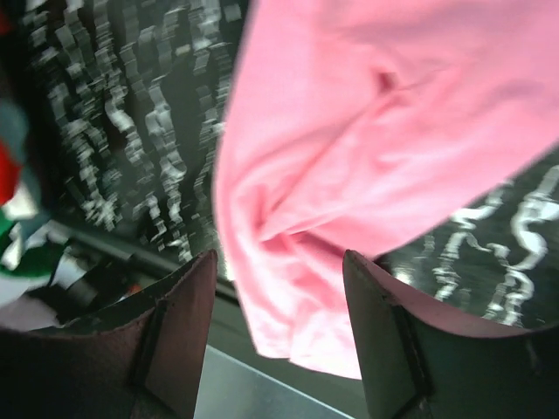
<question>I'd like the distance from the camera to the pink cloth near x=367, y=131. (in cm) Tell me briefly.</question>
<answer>The pink cloth near x=367, y=131 appears at a camera distance of 23.3 cm.</answer>
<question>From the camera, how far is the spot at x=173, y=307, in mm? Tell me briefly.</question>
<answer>The spot at x=173, y=307 is at a depth of 91 mm.</answer>
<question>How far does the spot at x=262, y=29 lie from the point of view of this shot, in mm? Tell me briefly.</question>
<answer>From the viewpoint of this photo, the spot at x=262, y=29 is 241 mm away.</answer>
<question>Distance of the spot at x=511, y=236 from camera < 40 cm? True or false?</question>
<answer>true</answer>
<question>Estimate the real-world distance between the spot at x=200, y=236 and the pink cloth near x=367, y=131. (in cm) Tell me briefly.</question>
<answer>From the spot at x=200, y=236 to the pink cloth near x=367, y=131 it is 24.8 cm.</answer>
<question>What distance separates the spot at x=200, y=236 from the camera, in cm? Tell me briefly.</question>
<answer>The camera sees the spot at x=200, y=236 at a depth of 40.7 cm.</answer>
